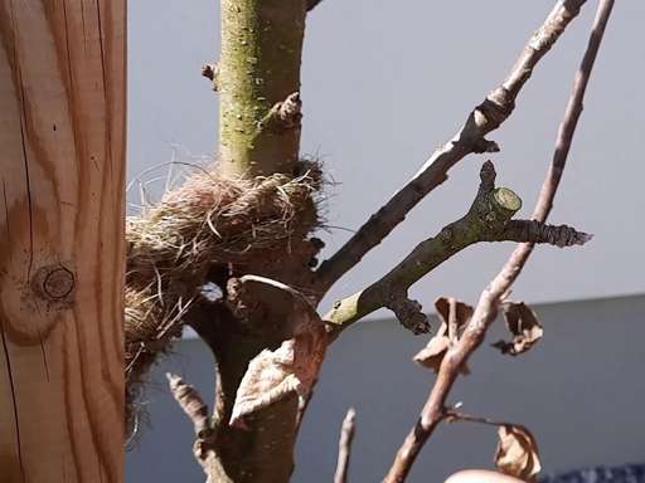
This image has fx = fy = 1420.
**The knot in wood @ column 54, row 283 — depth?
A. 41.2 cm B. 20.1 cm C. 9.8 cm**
A.

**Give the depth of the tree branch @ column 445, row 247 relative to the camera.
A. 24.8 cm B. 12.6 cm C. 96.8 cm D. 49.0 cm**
D.

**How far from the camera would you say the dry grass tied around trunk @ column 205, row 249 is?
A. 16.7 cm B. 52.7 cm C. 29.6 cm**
B.

